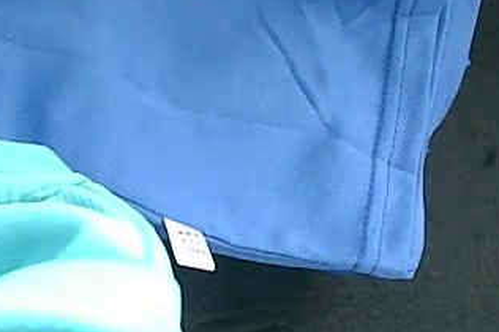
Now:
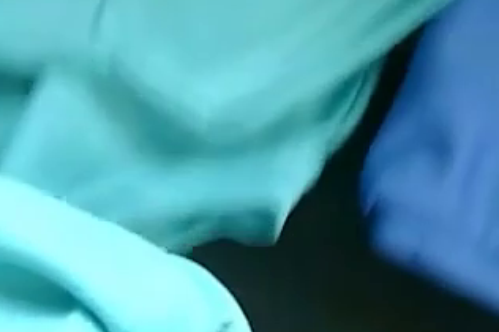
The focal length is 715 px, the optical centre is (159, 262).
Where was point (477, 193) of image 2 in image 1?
[0, 96]
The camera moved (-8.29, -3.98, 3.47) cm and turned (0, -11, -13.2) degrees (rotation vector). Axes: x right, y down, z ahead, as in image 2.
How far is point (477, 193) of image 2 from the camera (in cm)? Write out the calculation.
Same point in image 1: (0, 96)
Lens distortion: small
Corrected for the turn = (0, 96) rotated by (0, 11, 13.2) degrees = (180, 83)
Shift in x = 180 − 477 = -297 px
Pixels from centre = 180 − 159 = 21 px
Depth = (focal length × move right − pixels from centre × move ahead) / shift = (715 × (-8.29) − 21 × 3.47) / (-297) = (-5927.35 − 72.87) / (-297) = -6000.22 / (-297) = 20.2 cm
